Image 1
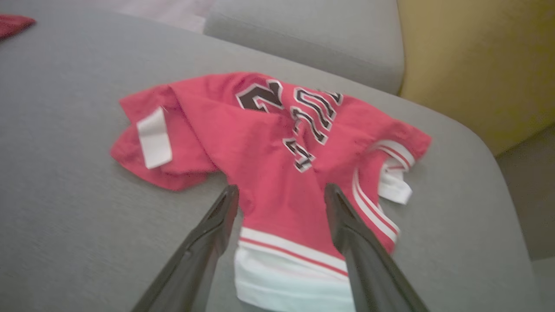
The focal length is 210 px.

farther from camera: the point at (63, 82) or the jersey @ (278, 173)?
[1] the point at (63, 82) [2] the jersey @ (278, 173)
[1]

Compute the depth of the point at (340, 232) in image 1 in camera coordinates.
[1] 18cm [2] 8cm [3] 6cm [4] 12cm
[2]

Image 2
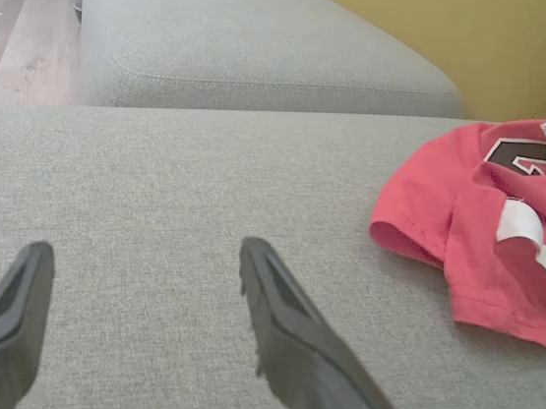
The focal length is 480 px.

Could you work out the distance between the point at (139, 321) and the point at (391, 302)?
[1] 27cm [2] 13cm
[2]

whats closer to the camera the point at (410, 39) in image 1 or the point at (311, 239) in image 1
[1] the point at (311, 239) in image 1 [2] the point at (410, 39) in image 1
[1]

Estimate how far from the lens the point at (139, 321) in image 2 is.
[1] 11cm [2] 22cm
[2]

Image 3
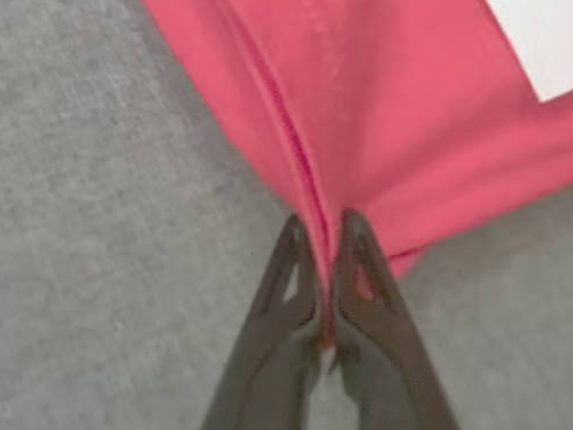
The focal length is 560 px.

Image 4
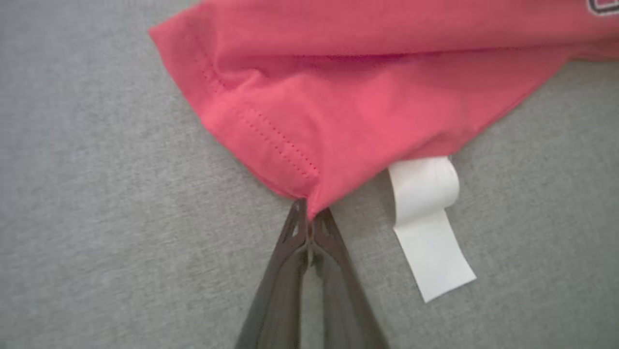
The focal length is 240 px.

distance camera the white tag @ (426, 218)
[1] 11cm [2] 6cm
[1]

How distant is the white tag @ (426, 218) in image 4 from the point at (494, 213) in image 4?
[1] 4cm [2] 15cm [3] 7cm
[1]

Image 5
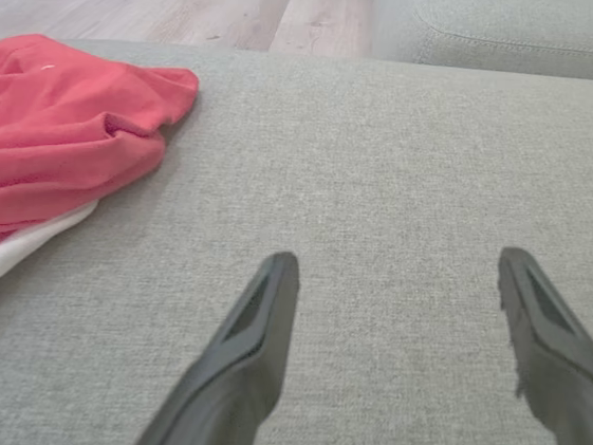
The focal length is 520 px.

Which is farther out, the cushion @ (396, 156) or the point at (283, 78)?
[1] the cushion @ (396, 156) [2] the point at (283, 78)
[2]

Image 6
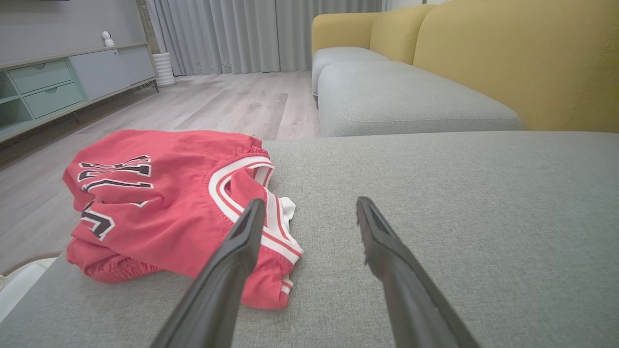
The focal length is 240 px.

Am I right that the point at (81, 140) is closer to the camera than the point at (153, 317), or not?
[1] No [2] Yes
[1]

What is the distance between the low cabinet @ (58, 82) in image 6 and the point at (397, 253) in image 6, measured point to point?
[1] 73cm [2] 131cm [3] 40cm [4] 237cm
[4]

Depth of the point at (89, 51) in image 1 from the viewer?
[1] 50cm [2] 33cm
[2]

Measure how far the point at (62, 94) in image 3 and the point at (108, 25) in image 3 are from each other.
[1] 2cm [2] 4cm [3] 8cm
[1]

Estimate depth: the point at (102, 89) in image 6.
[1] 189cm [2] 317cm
[1]

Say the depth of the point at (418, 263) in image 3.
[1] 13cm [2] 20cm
[1]

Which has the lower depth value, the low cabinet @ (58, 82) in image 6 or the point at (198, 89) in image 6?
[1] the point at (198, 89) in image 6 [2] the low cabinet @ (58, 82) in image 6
[2]

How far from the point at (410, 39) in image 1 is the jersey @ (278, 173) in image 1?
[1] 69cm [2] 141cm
[1]

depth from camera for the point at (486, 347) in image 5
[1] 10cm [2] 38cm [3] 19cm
[3]

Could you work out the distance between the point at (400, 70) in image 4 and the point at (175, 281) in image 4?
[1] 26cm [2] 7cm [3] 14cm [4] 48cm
[3]

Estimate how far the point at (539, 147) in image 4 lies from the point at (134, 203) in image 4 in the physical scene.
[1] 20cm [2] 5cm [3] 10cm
[1]

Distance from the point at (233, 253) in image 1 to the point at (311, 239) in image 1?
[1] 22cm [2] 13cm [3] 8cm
[3]

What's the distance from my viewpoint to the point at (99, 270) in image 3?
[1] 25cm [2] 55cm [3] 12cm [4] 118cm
[3]

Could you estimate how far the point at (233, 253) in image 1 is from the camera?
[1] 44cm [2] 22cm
[2]

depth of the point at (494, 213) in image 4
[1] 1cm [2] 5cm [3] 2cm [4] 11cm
[4]

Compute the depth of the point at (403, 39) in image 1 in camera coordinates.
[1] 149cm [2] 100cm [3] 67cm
[3]

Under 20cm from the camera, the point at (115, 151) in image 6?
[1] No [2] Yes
[1]

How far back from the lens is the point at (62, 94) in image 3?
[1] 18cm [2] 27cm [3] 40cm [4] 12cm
[4]

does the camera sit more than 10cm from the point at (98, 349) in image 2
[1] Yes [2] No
[1]

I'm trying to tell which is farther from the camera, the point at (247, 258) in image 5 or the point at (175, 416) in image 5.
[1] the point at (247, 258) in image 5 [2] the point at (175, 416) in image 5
[1]

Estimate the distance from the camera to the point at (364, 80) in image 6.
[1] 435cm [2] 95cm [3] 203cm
[2]

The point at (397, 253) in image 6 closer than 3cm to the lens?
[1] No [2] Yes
[1]

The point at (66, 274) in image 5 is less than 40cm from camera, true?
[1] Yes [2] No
[1]

